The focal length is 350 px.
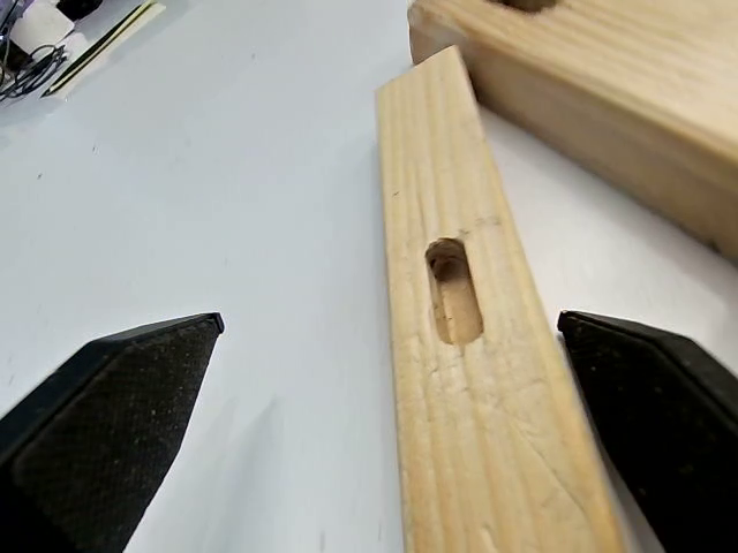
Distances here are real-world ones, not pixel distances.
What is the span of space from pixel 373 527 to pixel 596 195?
0.374 feet

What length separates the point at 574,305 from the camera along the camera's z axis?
0.09m

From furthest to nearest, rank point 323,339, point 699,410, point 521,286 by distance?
point 323,339
point 521,286
point 699,410

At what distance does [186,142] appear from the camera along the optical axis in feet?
0.68

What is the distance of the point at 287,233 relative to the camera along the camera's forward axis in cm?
14.4

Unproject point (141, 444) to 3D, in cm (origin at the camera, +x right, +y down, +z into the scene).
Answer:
(-4.5, 2.8, 6.7)

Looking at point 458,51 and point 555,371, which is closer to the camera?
point 555,371

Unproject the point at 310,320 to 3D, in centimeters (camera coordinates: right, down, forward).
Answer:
(-2.3, 0.8, 11.9)

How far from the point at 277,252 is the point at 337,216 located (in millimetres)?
28

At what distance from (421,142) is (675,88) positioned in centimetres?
6.8

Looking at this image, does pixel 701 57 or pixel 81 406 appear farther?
pixel 701 57

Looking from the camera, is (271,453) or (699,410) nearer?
(699,410)

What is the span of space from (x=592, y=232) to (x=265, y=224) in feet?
0.40

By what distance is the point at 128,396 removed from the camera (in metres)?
0.06

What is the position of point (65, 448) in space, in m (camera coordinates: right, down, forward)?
(-0.047, 0.023, 0.052)

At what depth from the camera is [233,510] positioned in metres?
0.10

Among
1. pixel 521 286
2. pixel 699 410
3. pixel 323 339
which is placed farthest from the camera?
pixel 323 339

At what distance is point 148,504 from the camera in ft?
0.22

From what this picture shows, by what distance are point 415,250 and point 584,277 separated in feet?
0.16

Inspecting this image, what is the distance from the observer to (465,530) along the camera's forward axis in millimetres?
61

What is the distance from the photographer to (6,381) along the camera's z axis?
146 millimetres

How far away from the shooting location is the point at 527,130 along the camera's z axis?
0.13m

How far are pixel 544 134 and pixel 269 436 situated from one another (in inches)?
5.31
